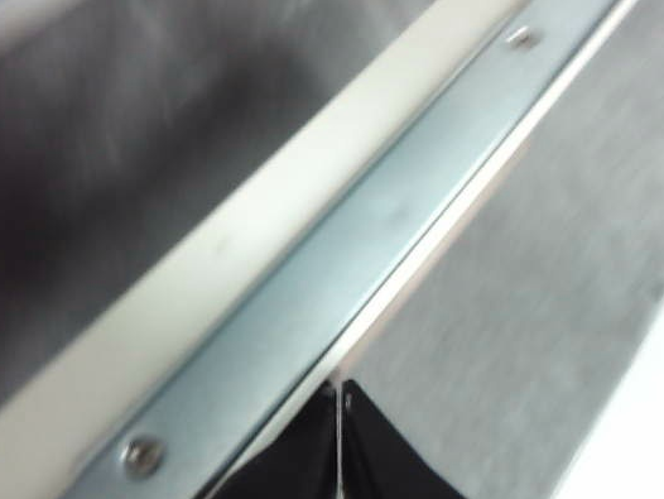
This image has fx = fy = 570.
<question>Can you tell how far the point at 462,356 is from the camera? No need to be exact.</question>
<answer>25 centimeters.</answer>
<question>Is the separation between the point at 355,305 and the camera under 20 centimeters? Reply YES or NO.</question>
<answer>YES.</answer>
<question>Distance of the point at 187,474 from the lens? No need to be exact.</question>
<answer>10 centimeters.</answer>
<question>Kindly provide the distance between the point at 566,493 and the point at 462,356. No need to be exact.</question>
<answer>7 centimeters.</answer>
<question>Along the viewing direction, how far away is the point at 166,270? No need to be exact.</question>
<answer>12 centimeters.</answer>
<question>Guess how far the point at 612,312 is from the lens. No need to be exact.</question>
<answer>28 centimeters.</answer>
